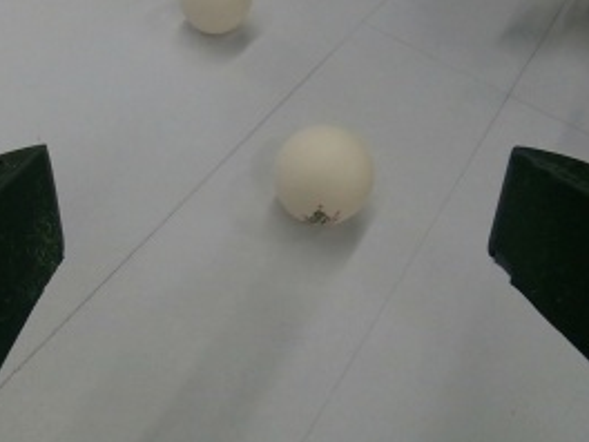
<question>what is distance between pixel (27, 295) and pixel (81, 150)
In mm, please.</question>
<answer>146 millimeters</answer>
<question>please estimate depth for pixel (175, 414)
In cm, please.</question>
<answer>16.0 centimeters</answer>
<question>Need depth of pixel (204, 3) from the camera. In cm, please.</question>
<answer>23.8 centimeters</answer>
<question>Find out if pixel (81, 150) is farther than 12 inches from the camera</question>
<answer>no</answer>
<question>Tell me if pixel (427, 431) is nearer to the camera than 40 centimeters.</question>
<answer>yes</answer>
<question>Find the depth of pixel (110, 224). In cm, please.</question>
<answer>19.2 centimeters</answer>
